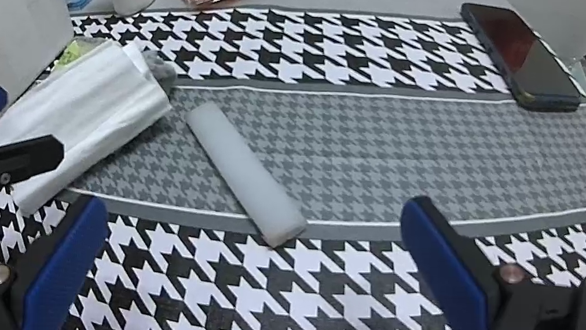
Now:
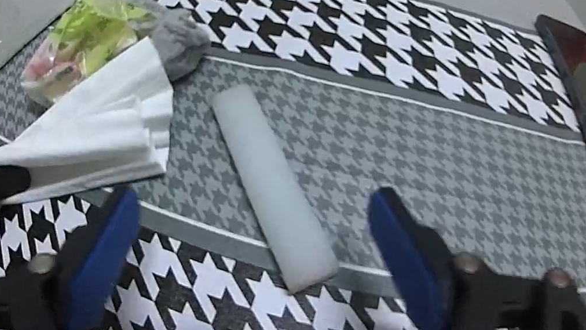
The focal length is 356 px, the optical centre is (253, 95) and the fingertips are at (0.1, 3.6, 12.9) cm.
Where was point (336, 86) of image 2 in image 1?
[285, 92]
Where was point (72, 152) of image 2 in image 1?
[79, 161]
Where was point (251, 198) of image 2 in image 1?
[229, 184]
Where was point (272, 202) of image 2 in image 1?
[246, 185]
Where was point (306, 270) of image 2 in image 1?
[280, 227]
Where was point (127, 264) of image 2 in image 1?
[137, 249]
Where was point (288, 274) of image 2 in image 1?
[267, 235]
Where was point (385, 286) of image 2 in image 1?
[349, 234]
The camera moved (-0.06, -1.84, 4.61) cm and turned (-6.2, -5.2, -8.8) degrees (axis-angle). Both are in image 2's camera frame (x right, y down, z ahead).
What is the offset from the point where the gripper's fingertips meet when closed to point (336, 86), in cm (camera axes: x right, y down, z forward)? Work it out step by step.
Same point in image 1: (285, 92)
Lens distortion: small
Without the rotation = (285, 92) rotated by (6.2, 5.2, 8.8) degrees = (321, 61)
Shift in y = 61 − 86 = -25 px
Pixels from centre = 61 − 95 = -34 px
Depth = (focal length × move down − pixels from centre × move ahead) / shift = (356 × (-1.84) − (-34) × 4.61) / (-25) = (-655.04 − (-156.74)) / (-25) = -498.3 / (-25) = 19.9 cm
Right of the camera = (x − centre x) × depth / focal length = (336 − 253) × 19.9 / 356 = 4.6 cm
Down from the camera = (y − centre y) × depth / focal length = (86 − 95) × 19.9 / 356 = -0.5 cm
Offset = (right, down, depth) − fingertips = (4.6, -0.5, 19.9) − (0.1, 3.6, 12.9) = (4.5, -4.1, 7.0) cm
Between the fingers? no
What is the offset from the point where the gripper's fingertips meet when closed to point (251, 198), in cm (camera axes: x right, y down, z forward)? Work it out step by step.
Same point in image 1: (229, 184)
Lens distortion: small
Without the rotation = (229, 184) rotated by (6.2, 5.2, 8.8) degrees = (251, 142)
Shift in y = 142 − 198 = -56 px
Pixels from centre = 142 − 95 = 47 px
Depth = (focal length × move down − pixels from centre × move ahead) / shift = (356 × (-1.84) − 47 × 4.61) / (-56) = (-655.04 − 216.67) / (-56) = -871.71 / (-56) = 15.6 cm
Right of the camera ≈ -0.1 cm
Down from the camera ≈ 4.7 cm
Offset = (right, down, depth) − fingertips = (-0.1, 4.7, 15.6) − (0.1, 3.6, 12.9) = (-0.2, 1.1, 2.7) cm
Between the fingers? no
